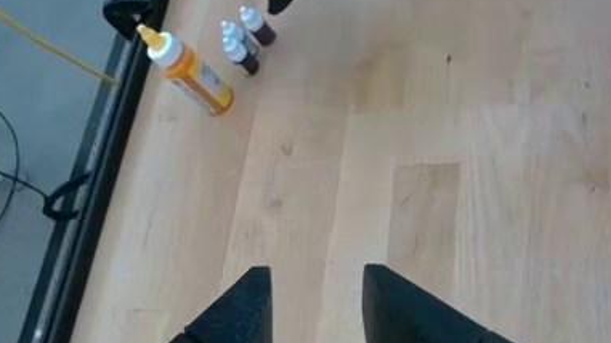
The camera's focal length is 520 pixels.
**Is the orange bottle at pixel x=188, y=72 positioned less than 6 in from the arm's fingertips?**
No

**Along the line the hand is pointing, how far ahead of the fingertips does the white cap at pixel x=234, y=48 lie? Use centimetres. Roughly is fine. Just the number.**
40

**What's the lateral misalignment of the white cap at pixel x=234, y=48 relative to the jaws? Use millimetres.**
left: 40

